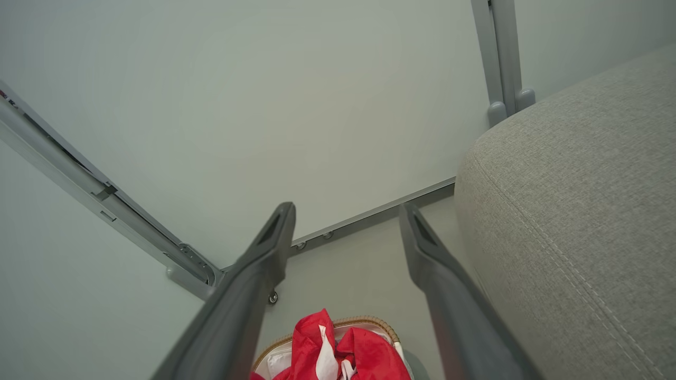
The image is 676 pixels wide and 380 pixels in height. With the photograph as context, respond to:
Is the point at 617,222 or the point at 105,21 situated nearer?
the point at 617,222

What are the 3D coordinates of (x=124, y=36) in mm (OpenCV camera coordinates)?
(-419, -299, 486)

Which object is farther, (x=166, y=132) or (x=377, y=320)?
(x=166, y=132)

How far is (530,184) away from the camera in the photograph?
0.850ft

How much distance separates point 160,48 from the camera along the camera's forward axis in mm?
503

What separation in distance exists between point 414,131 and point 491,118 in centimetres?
17.8

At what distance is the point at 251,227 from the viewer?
0.78 m

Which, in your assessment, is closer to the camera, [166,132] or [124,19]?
[124,19]

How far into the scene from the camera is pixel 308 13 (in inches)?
19.08

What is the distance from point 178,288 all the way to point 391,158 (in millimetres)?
678

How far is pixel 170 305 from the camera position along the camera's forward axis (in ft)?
2.18

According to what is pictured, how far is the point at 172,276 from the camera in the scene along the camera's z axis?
690mm

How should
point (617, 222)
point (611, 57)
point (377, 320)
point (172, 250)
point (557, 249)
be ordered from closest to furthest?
point (617, 222), point (557, 249), point (377, 320), point (611, 57), point (172, 250)

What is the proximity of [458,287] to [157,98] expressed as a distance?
691 millimetres

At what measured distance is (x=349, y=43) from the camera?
1.690ft

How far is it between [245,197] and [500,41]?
2.310 ft

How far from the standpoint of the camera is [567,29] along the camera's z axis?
0.50m

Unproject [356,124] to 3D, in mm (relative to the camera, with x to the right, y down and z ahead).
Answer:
(45, -151, 610)

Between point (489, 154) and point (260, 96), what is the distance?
1.524 ft

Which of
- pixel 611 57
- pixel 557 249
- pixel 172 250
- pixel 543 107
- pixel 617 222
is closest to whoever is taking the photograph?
pixel 617 222

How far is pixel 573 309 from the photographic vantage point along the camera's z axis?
0.615ft

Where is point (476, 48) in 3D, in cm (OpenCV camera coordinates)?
(28.5, -29.0, 52.4)

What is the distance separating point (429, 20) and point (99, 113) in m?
0.75
